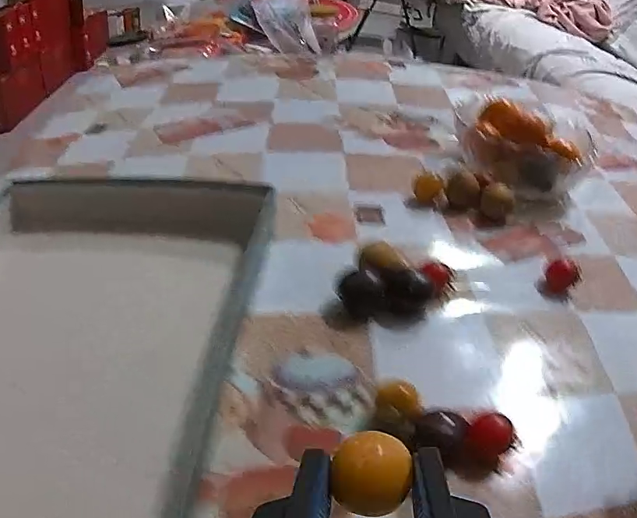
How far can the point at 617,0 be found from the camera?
1.678 metres

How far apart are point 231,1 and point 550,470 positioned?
1.199 metres

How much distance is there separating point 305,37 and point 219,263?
831mm

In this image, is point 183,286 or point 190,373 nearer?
point 190,373

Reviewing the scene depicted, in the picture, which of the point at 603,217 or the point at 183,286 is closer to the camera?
the point at 183,286

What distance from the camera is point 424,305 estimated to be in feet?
0.835

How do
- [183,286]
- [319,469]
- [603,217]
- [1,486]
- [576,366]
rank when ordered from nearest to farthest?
1. [319,469]
2. [1,486]
3. [576,366]
4. [183,286]
5. [603,217]

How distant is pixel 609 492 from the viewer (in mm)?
173

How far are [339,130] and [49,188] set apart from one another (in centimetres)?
26.1

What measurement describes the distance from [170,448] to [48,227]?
0.703 ft

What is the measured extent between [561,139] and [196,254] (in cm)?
29.6

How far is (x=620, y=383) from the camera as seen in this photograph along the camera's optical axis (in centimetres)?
22.3

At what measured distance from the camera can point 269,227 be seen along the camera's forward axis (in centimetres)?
28.7

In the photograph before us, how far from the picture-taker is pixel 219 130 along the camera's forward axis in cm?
44.0

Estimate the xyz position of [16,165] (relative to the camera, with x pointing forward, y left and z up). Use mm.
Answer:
(402, 297, 104)

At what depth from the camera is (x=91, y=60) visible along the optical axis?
255.5 centimetres

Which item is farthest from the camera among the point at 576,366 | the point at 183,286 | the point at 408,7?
the point at 408,7

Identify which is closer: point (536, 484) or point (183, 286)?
point (536, 484)

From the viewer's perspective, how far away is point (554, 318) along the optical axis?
262mm

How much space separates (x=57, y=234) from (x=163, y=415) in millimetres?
182

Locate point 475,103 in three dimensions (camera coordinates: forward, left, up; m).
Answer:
(0.408, -0.138, 0.147)

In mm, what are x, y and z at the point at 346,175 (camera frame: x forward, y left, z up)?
(378, -22, 66)

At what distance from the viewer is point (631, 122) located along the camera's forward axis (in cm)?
57.3
